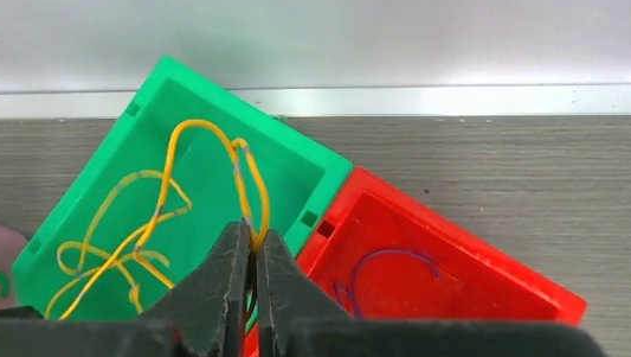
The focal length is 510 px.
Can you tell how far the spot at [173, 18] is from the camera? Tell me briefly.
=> The spot at [173, 18] appears at a camera distance of 279 millimetres.
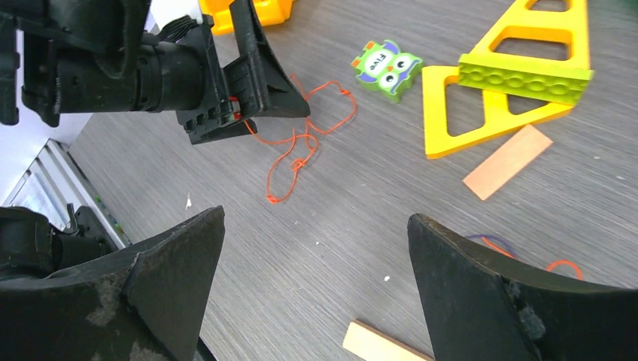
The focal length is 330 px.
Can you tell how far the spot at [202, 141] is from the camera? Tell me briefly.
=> The spot at [202, 141] appears at a camera distance of 351 millimetres.
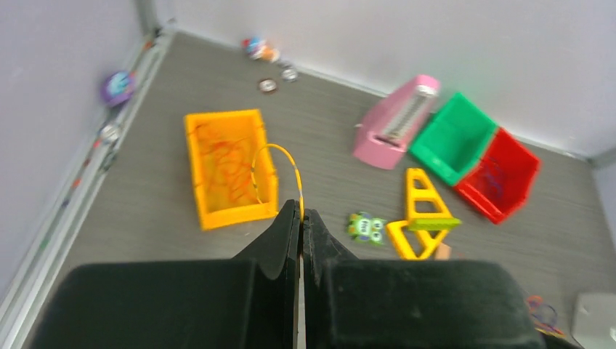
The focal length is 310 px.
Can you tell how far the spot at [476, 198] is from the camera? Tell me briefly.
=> The spot at [476, 198] appears at a camera distance of 646 millimetres.
